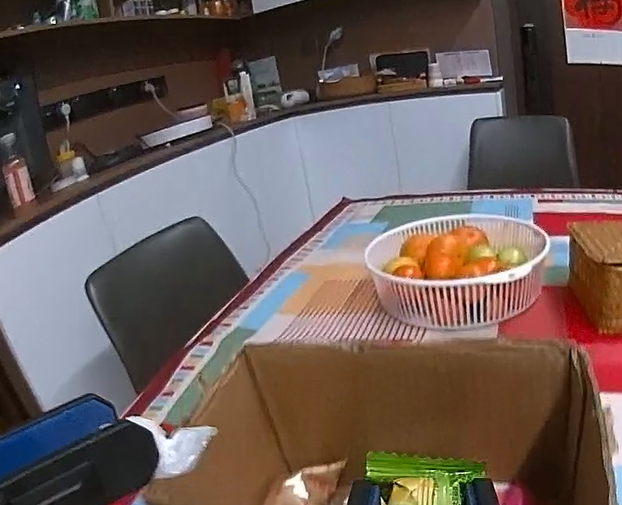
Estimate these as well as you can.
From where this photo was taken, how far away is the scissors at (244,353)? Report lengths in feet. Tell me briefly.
The camera can't see the scissors from here.

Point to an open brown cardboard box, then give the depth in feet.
(414,395), 1.0 feet

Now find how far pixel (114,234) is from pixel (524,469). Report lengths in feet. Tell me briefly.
3.8 feet or so.

